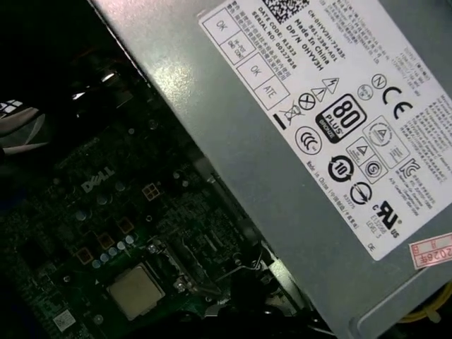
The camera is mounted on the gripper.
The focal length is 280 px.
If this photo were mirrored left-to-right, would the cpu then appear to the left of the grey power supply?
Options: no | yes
no
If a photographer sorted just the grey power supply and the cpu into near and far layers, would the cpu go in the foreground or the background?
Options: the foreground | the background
the background
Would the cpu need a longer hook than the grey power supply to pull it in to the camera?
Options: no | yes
yes
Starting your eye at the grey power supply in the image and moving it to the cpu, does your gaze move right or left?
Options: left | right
left
